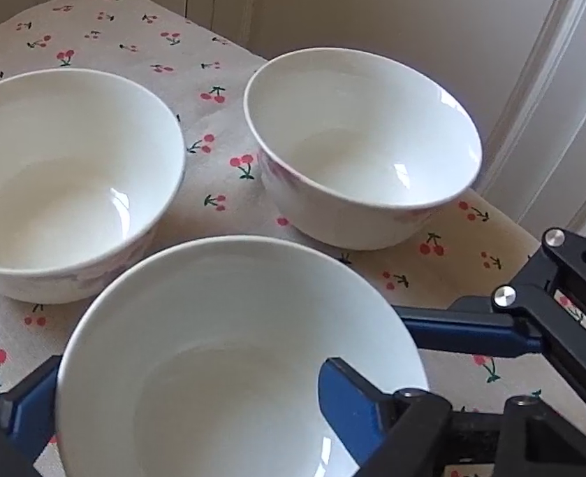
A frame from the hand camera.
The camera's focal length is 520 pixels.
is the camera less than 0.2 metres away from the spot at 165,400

Yes

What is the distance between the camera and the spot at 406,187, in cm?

~27.0 centimetres

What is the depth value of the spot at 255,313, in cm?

~16.6 centimetres

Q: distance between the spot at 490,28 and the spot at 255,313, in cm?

~55.3 centimetres

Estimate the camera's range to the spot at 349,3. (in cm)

~66.5 centimetres

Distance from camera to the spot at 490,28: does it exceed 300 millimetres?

Yes

